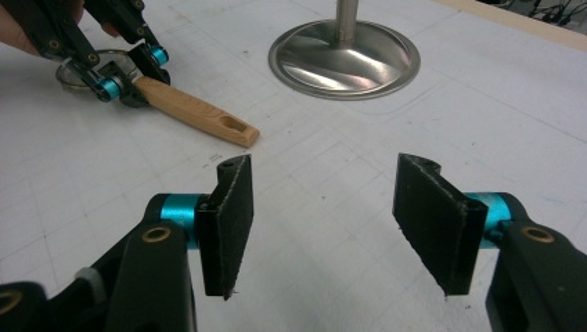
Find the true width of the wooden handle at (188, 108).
Probably around 2.1 cm.
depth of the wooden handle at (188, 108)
It's 23.2 cm away.
